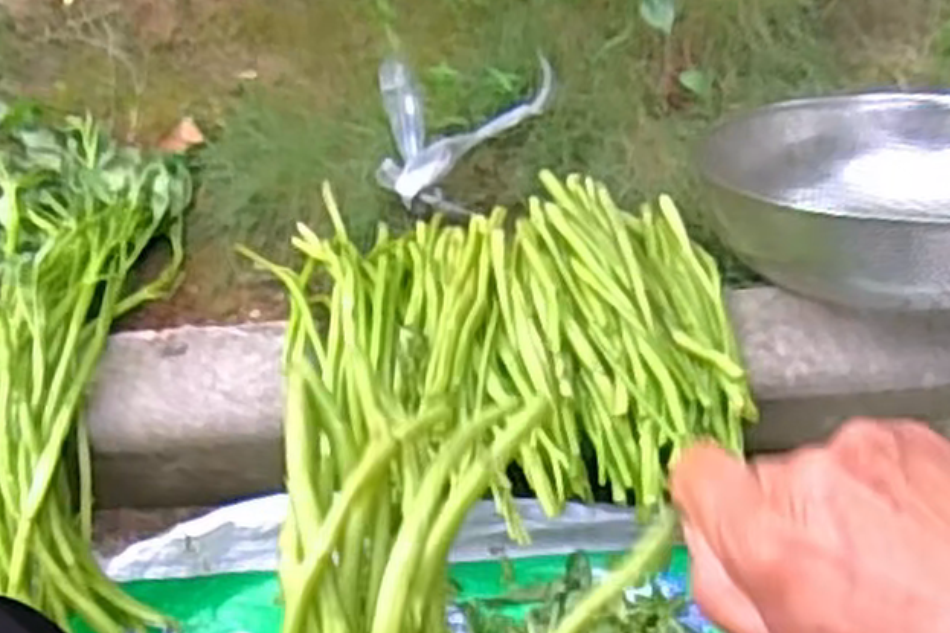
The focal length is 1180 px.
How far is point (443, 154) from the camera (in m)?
0.979
